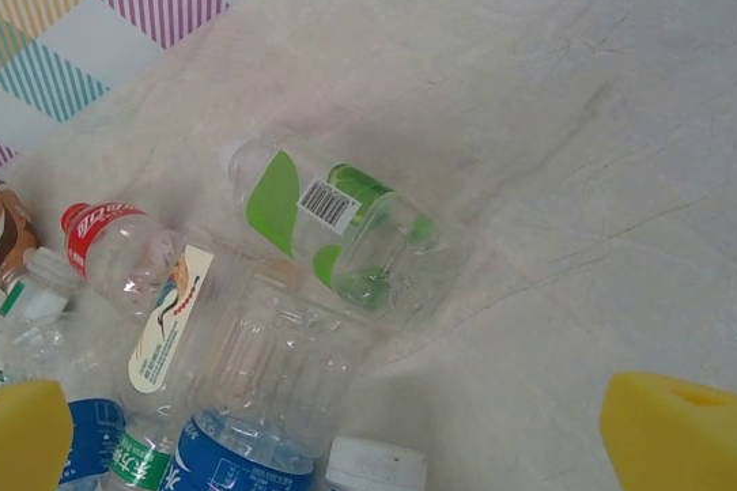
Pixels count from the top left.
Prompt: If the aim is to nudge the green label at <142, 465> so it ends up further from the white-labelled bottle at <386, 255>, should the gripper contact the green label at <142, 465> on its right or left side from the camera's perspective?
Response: right

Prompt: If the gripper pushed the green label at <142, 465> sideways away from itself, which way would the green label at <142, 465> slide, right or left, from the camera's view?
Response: left

